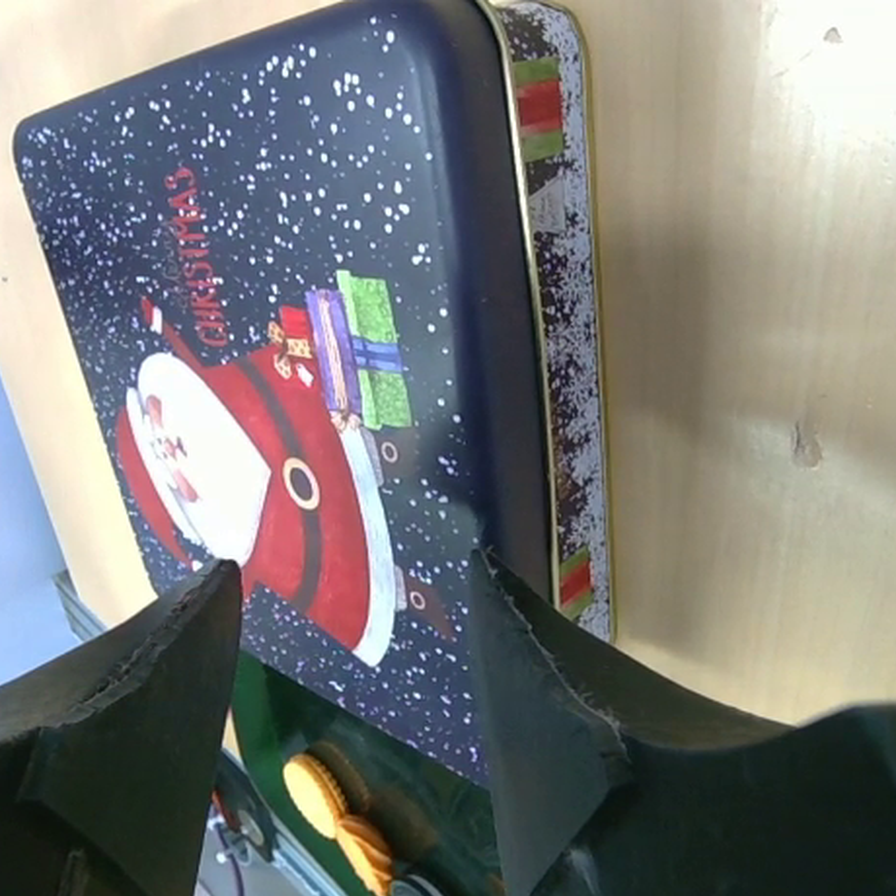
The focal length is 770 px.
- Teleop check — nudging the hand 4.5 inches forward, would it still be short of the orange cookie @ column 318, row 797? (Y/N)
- N
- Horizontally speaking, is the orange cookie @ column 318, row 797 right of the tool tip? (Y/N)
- N
